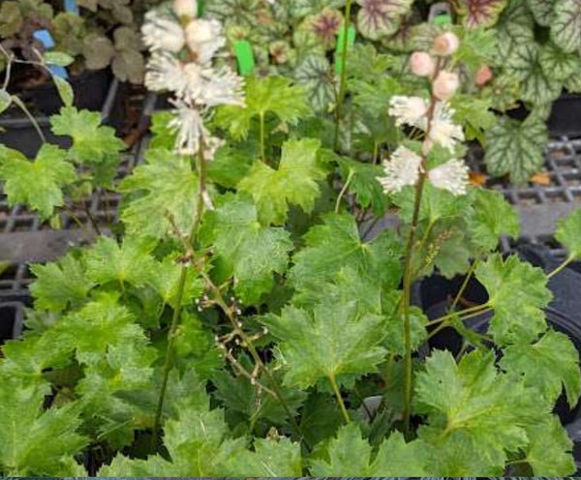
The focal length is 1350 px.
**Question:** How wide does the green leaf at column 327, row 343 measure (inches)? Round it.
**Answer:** ~2in

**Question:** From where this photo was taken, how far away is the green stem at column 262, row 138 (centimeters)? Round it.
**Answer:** ~91cm

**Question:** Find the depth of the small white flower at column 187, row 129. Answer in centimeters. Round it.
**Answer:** ~60cm

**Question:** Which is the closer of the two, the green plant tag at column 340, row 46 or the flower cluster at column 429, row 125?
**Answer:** the flower cluster

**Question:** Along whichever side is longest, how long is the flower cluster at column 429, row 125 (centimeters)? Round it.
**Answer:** ~7cm

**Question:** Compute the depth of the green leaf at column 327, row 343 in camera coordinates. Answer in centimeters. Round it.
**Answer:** ~73cm

